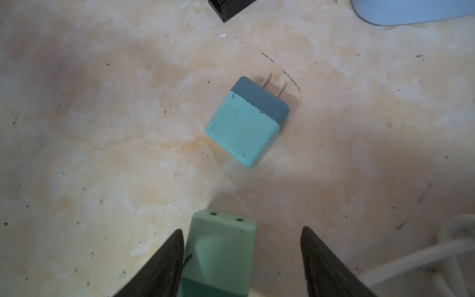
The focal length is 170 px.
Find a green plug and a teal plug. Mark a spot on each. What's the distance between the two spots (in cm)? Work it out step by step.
Green plug: pixel (221, 252), depth ≈ 9.4 cm
Teal plug: pixel (244, 125), depth ≈ 10.6 cm
Offset in the image plane ≈ 7.0 cm
Depth offset = 10.6 - 9.4 = 1.2 cm
Straight-line distance = sqrt(offset in the image plane^2 + depth offset^2) = sqrt(7.0^2 + 1.2^2) = 7.1 cm
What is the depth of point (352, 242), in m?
0.107
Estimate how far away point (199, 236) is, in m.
0.098
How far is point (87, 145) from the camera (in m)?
0.153
